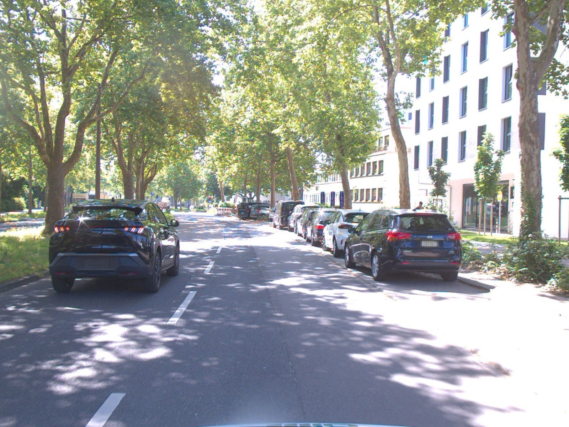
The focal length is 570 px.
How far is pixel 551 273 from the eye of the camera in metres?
11.4

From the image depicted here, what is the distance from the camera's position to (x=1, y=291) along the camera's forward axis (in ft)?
33.1

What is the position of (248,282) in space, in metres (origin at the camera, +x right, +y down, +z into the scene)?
(-0.72, 1.33, 11.58)

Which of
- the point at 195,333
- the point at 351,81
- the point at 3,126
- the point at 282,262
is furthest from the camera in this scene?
the point at 3,126

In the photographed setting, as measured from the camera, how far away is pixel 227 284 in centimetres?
1120

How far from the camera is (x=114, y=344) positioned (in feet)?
20.4

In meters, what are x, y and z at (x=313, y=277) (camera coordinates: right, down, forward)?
(0.62, 1.33, 12.49)

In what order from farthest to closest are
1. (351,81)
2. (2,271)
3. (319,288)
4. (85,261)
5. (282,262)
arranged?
1. (351,81)
2. (282,262)
3. (2,271)
4. (319,288)
5. (85,261)

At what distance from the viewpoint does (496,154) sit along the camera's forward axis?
30.3 metres

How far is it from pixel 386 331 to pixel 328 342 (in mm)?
920

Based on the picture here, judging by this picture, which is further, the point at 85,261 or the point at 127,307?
the point at 85,261

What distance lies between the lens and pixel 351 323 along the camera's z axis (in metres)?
7.46

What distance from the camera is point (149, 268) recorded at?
9672mm

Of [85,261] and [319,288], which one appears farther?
[319,288]

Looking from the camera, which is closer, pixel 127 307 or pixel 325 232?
pixel 127 307

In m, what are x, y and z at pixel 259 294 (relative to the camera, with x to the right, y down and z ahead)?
(-0.43, 1.33, 9.96)

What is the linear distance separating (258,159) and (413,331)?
57682mm

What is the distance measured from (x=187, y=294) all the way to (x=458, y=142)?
3617cm

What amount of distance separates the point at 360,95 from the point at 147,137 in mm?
24720

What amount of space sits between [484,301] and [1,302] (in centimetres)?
753

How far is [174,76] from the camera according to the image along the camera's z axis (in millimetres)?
22728

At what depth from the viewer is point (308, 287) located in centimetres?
1094

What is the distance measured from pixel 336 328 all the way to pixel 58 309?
412cm
